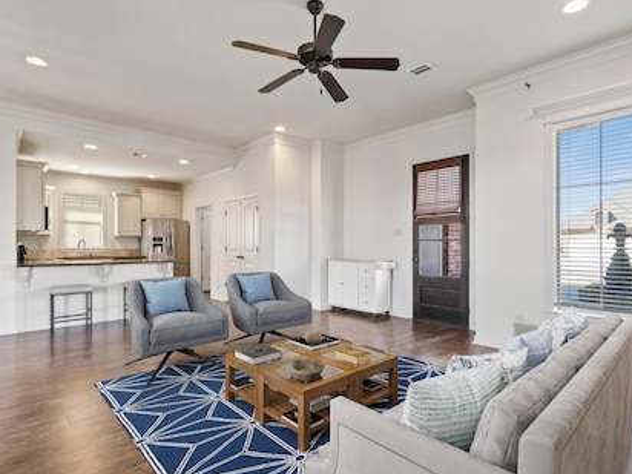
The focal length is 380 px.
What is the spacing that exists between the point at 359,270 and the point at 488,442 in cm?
515

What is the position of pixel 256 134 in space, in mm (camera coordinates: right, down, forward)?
(-1011, -1755, 6447)

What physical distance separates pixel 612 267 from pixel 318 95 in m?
3.72

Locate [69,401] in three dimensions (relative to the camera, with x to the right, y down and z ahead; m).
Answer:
(-1.94, 1.30, 2.97)

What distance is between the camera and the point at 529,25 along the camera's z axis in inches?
127

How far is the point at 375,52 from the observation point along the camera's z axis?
12.1ft

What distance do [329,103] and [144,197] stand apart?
5900 mm

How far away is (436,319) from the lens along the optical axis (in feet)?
18.9

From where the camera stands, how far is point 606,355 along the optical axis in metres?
1.57

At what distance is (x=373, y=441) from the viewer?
1.24 meters

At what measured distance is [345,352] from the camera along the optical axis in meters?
2.95

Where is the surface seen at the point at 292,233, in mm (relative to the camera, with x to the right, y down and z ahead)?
(-422, -49, 6676)

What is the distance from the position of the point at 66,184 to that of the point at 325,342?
7.95m

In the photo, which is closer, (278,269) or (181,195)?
(278,269)

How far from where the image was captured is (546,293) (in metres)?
3.97

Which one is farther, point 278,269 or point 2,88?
point 278,269

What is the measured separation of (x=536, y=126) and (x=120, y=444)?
15.6 feet

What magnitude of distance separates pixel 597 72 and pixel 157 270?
20.8 feet

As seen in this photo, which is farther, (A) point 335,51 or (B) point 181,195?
(B) point 181,195

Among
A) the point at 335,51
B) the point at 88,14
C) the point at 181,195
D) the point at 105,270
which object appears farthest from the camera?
the point at 181,195

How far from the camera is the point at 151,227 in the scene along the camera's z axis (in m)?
8.96

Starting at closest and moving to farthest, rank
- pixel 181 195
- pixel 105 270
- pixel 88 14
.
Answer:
pixel 88 14 → pixel 105 270 → pixel 181 195

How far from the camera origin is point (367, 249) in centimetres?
680
